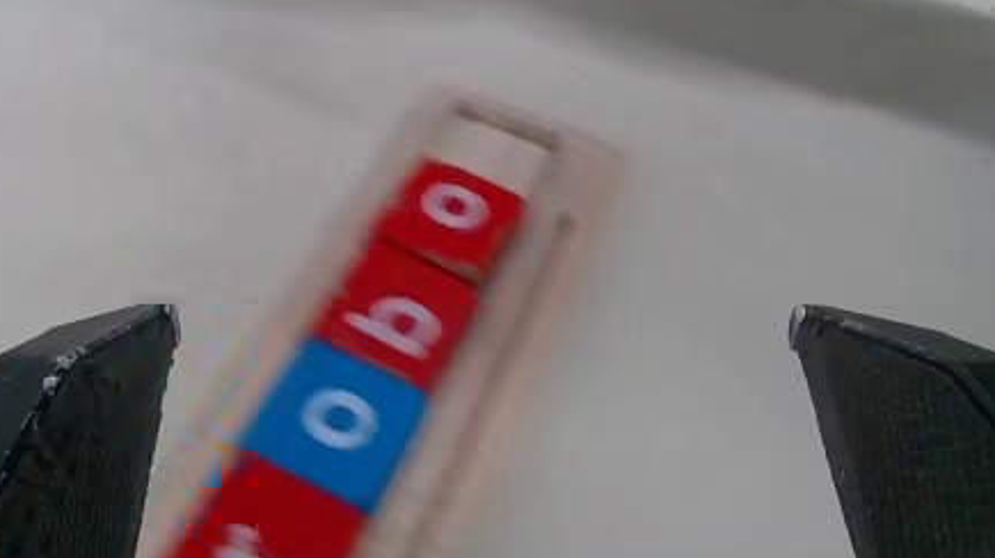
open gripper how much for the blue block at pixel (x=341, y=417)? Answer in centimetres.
3.1 cm.
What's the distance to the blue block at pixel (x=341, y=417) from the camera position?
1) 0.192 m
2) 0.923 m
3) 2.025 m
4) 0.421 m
1)
